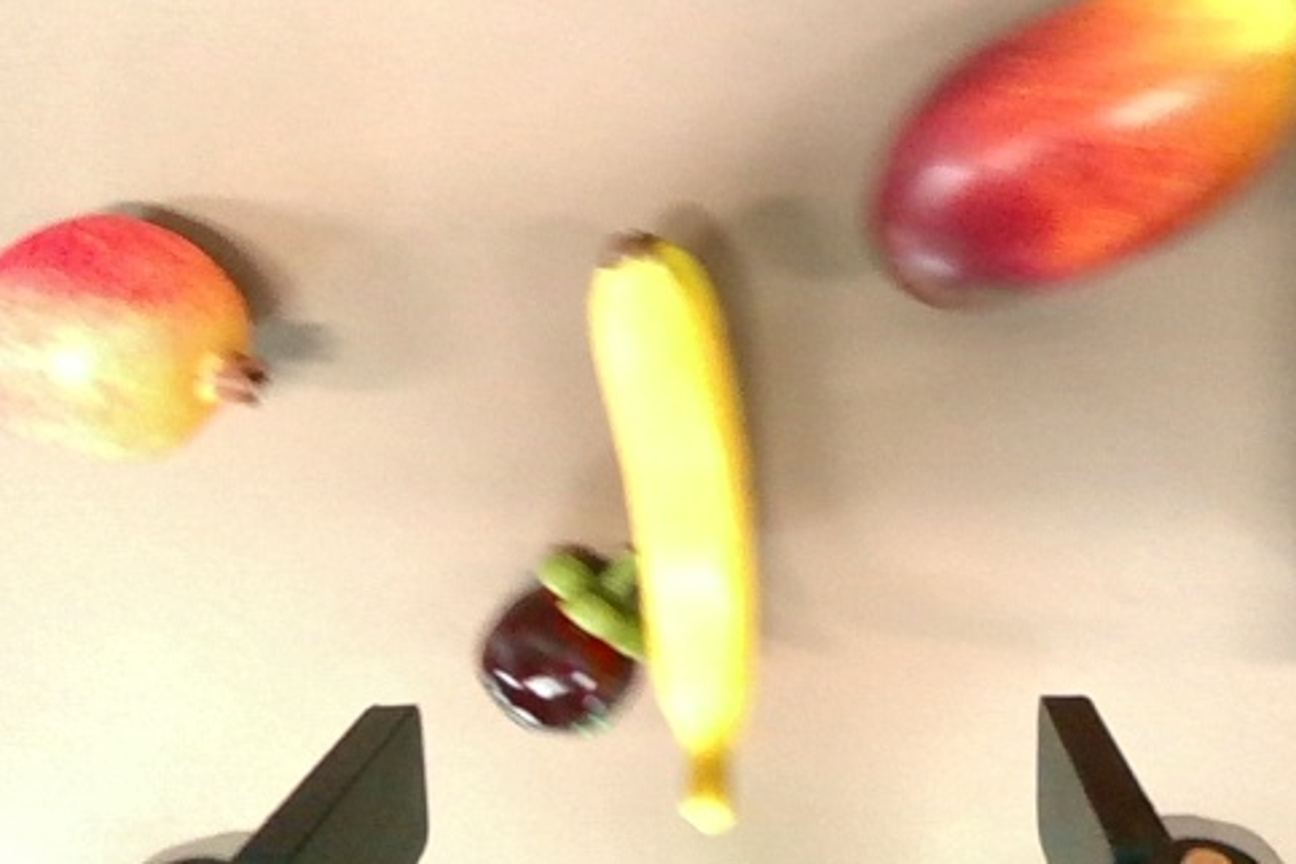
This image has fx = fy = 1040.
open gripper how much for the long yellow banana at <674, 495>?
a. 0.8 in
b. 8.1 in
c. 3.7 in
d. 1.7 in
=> d. 1.7 in
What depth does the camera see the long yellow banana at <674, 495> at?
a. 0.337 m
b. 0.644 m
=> a. 0.337 m
